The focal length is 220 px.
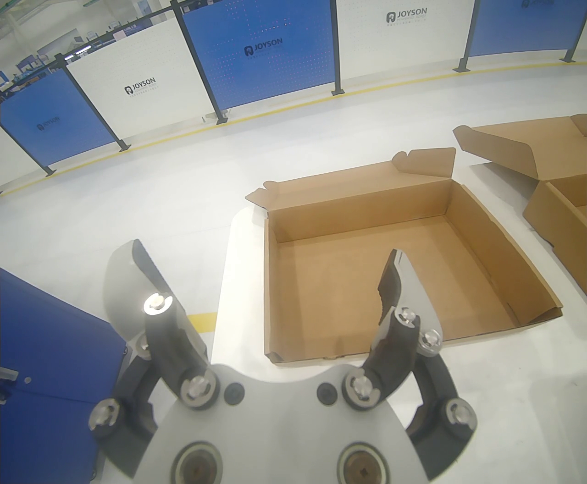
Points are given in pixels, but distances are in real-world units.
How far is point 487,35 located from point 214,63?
3207 millimetres

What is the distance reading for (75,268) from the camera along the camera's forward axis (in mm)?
1721

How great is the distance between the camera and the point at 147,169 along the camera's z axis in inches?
102.48

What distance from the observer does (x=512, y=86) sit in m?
2.11

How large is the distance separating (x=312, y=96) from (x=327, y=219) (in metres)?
3.15

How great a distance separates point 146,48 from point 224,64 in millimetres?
885

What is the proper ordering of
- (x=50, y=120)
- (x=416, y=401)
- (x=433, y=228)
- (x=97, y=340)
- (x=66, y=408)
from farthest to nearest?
(x=50, y=120)
(x=97, y=340)
(x=66, y=408)
(x=433, y=228)
(x=416, y=401)

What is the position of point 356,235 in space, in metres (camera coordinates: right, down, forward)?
(0.128, -0.011, 0.392)

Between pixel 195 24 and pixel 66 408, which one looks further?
pixel 195 24

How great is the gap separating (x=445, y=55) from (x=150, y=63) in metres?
3.54

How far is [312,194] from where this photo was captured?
1.481 feet

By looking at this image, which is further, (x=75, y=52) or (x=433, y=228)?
(x=75, y=52)

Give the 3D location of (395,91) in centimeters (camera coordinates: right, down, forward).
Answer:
(129.8, -175.9, 249.4)

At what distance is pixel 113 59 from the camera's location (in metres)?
2.39

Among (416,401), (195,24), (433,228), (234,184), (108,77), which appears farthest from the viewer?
(108,77)

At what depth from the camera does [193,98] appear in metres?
2.83

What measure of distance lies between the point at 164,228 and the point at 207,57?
2125 mm

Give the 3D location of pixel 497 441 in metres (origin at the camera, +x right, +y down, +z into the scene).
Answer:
(0.214, 0.200, 0.190)

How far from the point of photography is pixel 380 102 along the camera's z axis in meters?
2.40

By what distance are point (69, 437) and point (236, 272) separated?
1089 millimetres

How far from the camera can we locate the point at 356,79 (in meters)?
2.72

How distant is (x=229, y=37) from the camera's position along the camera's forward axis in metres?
2.28
